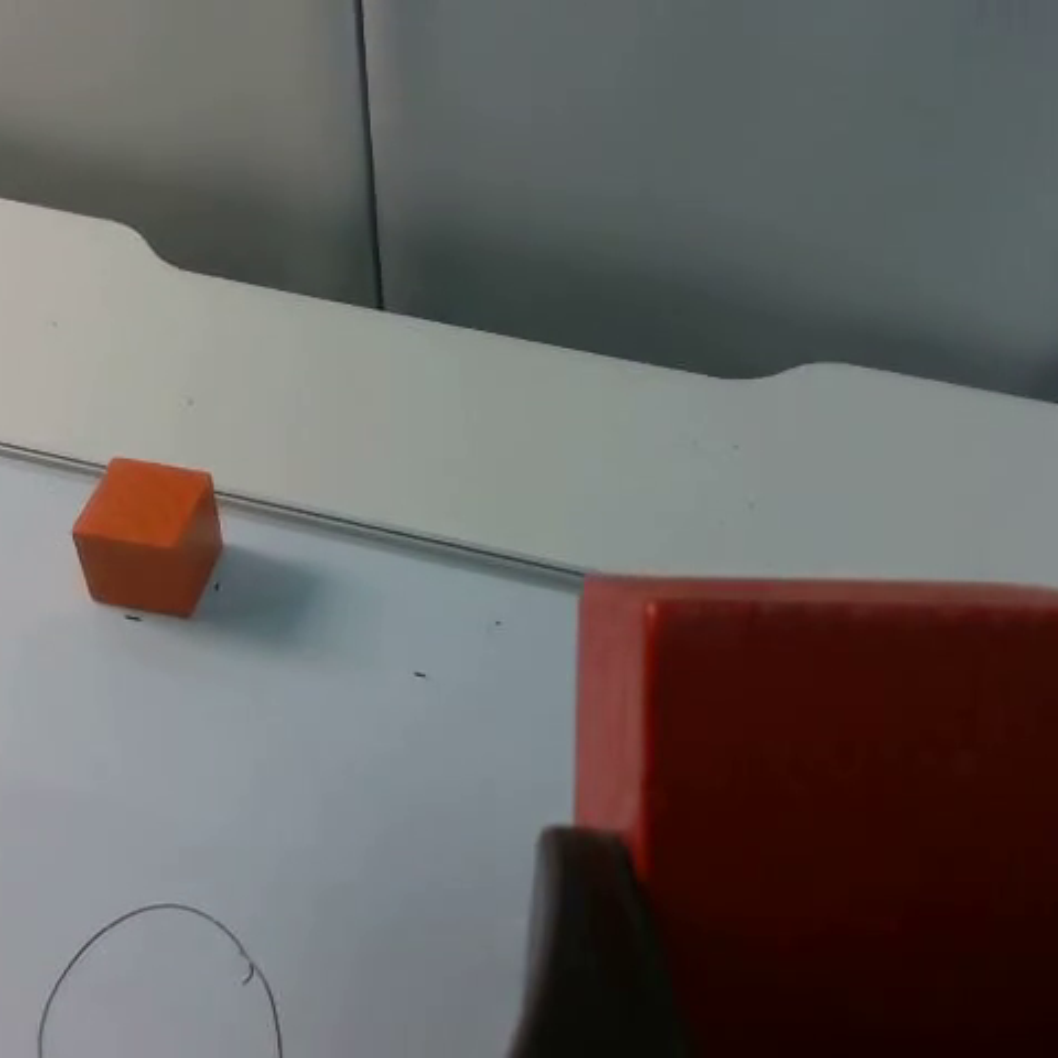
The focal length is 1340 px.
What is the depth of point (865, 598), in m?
0.106
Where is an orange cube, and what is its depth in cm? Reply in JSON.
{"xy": [148, 538], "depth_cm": 59.2}
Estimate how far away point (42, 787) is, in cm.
57.5
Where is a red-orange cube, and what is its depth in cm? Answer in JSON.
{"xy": [840, 803], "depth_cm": 10.3}
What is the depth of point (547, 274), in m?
0.792
